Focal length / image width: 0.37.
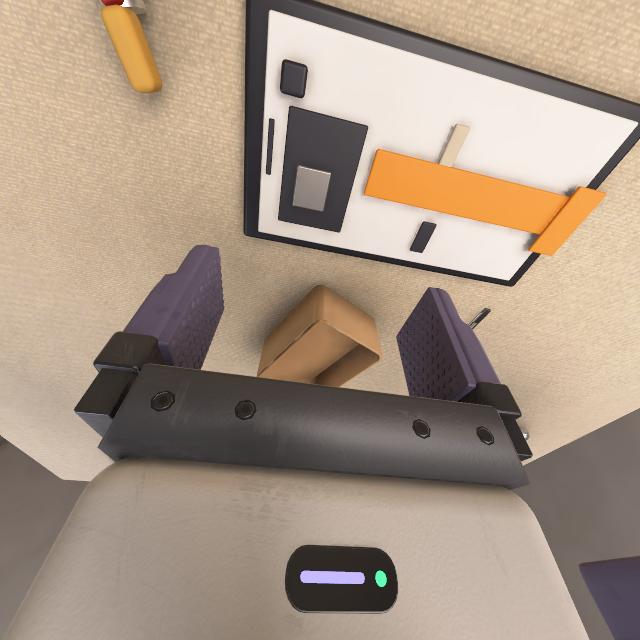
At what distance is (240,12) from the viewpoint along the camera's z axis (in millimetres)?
155

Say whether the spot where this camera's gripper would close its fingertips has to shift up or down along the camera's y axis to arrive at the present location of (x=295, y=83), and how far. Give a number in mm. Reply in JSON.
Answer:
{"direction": "up", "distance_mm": 135}

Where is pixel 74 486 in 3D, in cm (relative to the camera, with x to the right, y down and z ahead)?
(-173.9, 117.9, 187.3)

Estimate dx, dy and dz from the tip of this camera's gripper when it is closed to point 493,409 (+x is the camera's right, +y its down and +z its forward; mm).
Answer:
(49, 36, -56)

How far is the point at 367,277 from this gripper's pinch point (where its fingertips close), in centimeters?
16.0

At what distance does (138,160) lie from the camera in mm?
207

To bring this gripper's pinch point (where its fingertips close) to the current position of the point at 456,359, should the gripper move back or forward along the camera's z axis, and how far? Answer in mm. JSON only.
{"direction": "back", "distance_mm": 35}

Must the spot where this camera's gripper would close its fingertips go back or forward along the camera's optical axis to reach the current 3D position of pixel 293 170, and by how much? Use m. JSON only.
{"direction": "forward", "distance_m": 0.068}

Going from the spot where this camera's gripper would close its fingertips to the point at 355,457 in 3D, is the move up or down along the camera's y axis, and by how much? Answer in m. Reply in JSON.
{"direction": "down", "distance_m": 0.041}

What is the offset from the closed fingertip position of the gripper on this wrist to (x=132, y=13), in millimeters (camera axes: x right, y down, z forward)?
(-102, -156, 12)

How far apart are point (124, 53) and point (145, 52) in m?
0.011

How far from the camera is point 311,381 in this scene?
13.90 inches

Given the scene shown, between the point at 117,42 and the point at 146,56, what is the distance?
0.043ft

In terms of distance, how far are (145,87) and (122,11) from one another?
3.0 cm

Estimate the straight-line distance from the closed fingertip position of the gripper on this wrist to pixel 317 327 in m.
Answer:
0.113

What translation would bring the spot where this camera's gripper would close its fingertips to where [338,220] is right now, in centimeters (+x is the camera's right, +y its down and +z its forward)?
(1.5, -7.4, 9.3)

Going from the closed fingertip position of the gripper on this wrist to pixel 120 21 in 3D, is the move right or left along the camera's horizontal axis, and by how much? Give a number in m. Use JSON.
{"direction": "left", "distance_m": 0.105}

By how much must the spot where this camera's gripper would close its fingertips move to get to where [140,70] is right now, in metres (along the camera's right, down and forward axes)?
(-0.103, -0.132, 0.021)

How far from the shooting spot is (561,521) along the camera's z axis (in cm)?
182.8

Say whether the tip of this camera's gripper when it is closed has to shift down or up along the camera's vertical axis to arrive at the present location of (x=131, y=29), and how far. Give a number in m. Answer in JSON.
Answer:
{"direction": "up", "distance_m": 0.146}
